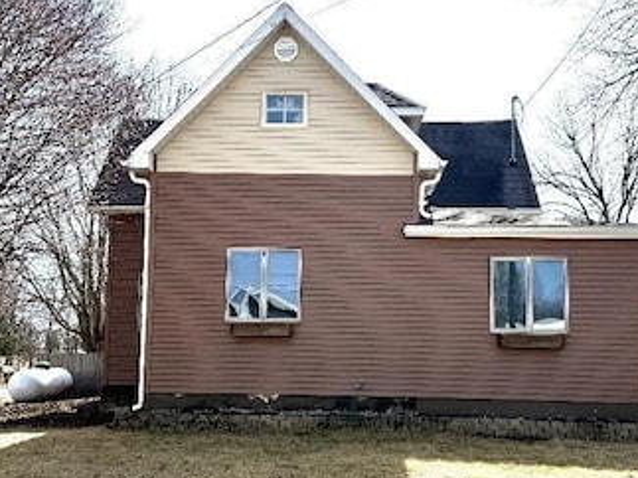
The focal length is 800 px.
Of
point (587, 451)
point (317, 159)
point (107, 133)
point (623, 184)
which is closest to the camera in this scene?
point (587, 451)

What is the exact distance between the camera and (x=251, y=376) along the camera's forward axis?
13052 mm

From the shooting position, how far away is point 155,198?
13.4 m

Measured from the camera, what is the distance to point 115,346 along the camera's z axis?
15.3m

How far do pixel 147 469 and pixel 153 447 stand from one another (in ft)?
5.14

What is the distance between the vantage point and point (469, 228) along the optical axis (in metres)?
13.1

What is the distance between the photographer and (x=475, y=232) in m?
13.1

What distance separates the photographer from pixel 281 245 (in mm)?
13294

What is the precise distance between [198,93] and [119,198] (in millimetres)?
3952

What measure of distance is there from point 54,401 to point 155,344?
8203 mm

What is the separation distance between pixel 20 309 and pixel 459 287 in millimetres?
24839

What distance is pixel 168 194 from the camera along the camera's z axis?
528 inches

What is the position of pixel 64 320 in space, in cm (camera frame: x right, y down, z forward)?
(-806, 261, 2522)

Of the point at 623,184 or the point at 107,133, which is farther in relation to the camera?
the point at 623,184

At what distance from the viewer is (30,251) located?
18.7 metres

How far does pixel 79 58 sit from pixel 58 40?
1235 mm

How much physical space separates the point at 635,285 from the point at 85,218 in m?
13.9

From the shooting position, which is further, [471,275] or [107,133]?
[107,133]

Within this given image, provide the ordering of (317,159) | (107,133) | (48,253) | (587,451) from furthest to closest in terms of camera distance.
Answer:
1. (48,253)
2. (107,133)
3. (317,159)
4. (587,451)

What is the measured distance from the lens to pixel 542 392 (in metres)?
13.0

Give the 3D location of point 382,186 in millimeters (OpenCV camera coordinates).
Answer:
(1052, -862, 13405)

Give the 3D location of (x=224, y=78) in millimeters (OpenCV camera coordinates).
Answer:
(-1580, -2670, 13472)

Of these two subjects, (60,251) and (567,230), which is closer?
(567,230)
